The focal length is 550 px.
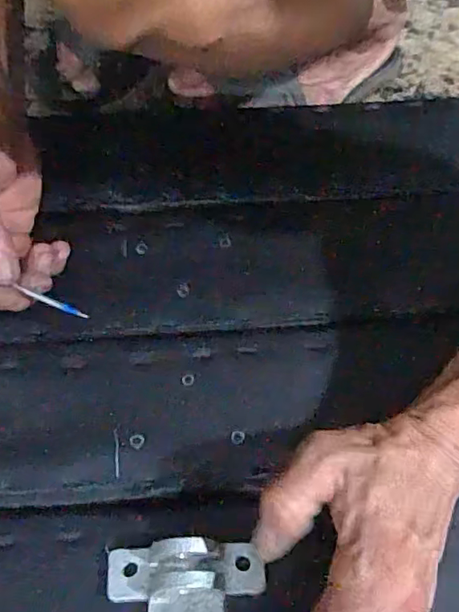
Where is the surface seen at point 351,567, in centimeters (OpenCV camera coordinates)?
(4.9, 10.6, 20.8)

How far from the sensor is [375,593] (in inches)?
8.03

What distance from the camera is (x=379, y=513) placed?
223 millimetres

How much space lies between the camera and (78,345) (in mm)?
348

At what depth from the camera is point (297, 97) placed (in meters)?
0.540

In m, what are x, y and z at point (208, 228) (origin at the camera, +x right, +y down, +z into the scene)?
(-0.015, -0.053, 0.410)

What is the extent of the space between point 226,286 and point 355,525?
20.2 cm

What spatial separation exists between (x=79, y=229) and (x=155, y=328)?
0.094m

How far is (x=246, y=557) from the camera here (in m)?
0.269

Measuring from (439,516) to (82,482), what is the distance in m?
0.190

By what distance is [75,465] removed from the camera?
306 mm

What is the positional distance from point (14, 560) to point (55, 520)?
0.029 meters

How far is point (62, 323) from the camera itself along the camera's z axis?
354mm

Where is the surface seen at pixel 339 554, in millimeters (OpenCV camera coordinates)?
(46, 104, 216)

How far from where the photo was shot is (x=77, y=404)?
1.069 feet

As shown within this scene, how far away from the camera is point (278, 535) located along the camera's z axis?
22.8 cm

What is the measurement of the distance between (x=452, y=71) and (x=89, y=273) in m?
0.442

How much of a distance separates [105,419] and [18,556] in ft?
0.286
